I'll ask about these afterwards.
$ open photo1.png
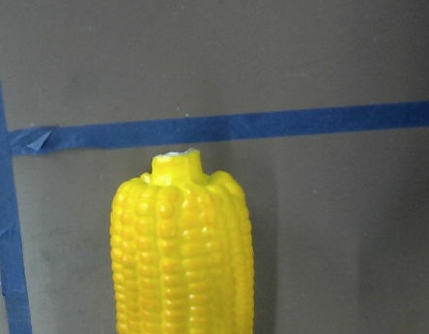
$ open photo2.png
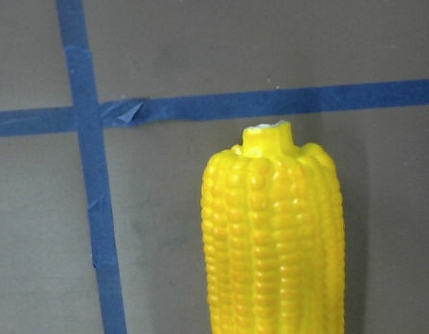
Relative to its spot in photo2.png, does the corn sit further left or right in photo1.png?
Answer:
left
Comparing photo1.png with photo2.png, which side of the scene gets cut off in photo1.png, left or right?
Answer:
left
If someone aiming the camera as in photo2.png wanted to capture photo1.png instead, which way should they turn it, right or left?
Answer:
right
